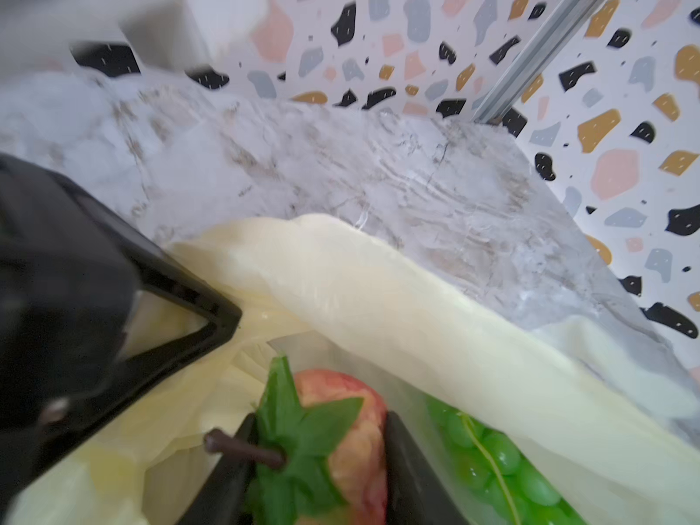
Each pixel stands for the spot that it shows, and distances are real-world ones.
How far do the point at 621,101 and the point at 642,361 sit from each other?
0.309 metres

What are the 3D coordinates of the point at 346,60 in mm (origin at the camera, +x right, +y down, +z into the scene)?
(-6, -250, 391)

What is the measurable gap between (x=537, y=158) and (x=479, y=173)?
17.6 centimetres

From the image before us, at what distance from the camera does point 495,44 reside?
0.457 m

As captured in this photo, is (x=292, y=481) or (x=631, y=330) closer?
(x=292, y=481)

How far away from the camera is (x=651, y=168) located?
40.9cm

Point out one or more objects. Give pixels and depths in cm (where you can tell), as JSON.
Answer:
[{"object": "red apple", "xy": [344, 427], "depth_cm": 7.8}, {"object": "plastic bag", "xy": [385, 296]}]

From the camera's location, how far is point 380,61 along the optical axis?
41.2 centimetres

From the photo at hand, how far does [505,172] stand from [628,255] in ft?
0.622

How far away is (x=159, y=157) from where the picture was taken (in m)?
0.228

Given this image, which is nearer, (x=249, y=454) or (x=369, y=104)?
(x=249, y=454)

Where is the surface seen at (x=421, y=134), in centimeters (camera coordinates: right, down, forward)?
(9.4, -16.0, 40.6)

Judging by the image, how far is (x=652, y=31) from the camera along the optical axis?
0.394 metres

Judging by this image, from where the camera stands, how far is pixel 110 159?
20.9 cm

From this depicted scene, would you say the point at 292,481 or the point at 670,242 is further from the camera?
the point at 670,242

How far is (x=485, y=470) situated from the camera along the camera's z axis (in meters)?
0.170

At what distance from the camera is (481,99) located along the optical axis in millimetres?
540

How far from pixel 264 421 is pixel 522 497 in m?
0.152
